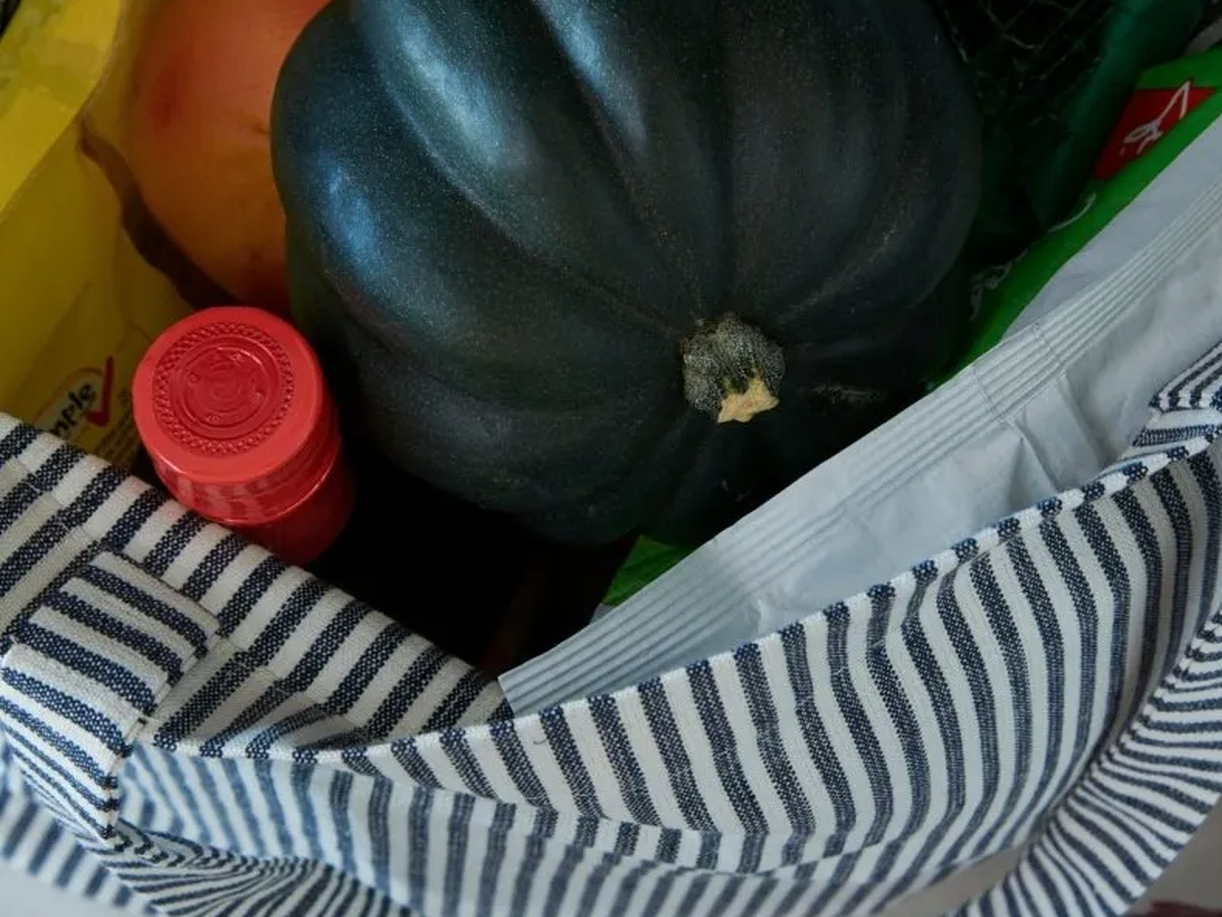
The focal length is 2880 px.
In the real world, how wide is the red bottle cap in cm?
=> 3.5 centimetres
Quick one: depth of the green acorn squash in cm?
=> 52.3 centimetres
